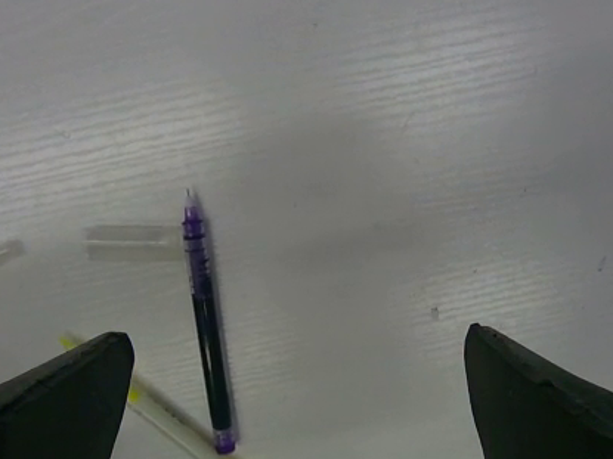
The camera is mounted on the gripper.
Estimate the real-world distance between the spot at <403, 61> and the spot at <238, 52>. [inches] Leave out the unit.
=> 2.6
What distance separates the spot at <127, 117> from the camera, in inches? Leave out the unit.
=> 9.7
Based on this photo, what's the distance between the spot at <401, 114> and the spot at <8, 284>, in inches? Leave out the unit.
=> 7.4
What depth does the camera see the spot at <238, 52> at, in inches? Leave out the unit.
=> 9.5
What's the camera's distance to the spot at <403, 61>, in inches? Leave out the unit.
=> 9.4
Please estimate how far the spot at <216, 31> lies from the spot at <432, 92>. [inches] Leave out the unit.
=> 3.6
